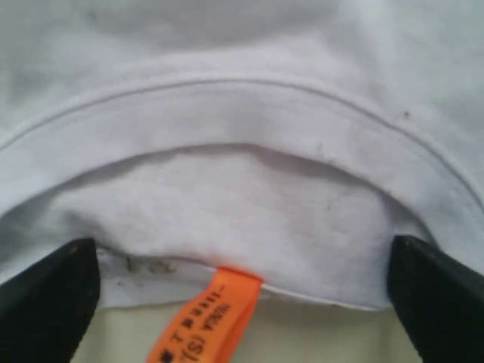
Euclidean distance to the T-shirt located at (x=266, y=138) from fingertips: 4.1 cm
